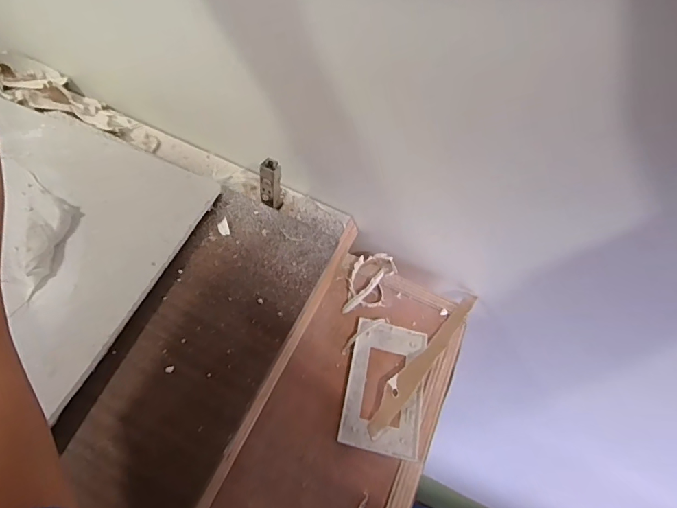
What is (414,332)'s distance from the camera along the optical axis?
1.408 feet

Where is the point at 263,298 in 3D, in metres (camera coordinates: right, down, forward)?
(-0.071, 0.042, 0.384)

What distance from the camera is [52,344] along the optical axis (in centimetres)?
31.7

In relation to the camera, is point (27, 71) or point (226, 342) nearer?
point (226, 342)

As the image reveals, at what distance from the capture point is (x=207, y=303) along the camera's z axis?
0.37 meters

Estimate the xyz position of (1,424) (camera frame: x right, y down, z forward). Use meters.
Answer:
(-0.139, 0.070, 0.162)

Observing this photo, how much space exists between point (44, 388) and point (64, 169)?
23.3cm

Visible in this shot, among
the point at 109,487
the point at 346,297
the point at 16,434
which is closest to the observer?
the point at 16,434

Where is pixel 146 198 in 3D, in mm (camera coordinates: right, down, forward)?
(-195, -57, 409)

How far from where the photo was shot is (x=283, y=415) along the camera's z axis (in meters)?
0.37

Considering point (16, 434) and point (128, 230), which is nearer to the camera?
point (16, 434)

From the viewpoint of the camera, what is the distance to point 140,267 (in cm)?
36.7

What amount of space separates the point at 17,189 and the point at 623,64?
500mm

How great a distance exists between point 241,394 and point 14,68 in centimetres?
52.5

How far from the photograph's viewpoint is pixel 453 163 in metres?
0.39

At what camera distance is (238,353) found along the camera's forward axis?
35.3 cm

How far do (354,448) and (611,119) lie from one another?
318mm

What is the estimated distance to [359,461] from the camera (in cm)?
36.1

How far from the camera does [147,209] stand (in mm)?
401

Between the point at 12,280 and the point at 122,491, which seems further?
the point at 12,280

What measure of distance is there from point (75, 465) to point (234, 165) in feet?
1.09

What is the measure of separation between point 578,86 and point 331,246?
0.24 m

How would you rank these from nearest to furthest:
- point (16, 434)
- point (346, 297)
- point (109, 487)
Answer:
point (16, 434) → point (109, 487) → point (346, 297)
